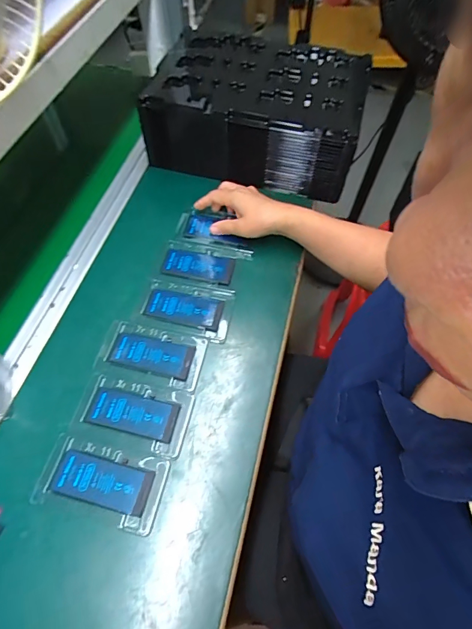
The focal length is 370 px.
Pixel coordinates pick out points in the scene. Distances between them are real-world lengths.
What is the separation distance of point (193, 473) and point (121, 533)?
89 mm

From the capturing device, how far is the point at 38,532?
378 millimetres

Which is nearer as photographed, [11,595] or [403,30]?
[11,595]

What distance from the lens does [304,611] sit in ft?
1.459

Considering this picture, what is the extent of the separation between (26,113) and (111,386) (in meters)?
0.343

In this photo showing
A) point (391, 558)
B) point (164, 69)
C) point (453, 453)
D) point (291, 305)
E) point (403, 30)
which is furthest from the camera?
point (403, 30)

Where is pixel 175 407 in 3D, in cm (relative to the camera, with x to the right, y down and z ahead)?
(-7.2, 11.0, 43.9)

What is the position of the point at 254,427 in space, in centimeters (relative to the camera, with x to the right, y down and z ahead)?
(2.2, 13.3, 43.7)

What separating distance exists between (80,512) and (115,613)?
0.097 metres

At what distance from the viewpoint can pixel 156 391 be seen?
44.8 cm

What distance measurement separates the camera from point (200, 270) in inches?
21.30

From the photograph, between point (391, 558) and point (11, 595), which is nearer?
point (391, 558)

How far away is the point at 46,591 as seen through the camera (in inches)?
14.22

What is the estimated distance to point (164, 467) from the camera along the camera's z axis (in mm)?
406

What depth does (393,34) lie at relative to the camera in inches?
29.61

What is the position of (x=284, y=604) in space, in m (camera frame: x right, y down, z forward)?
(0.059, 0.348, 0.448)

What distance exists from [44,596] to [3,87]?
49.3 cm

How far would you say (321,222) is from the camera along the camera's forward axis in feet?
1.701

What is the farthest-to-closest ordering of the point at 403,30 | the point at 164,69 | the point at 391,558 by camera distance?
the point at 403,30 → the point at 164,69 → the point at 391,558

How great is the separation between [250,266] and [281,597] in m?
0.425

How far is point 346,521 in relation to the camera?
0.246 meters

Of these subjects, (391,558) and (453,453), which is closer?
(453,453)

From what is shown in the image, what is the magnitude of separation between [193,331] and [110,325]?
110mm
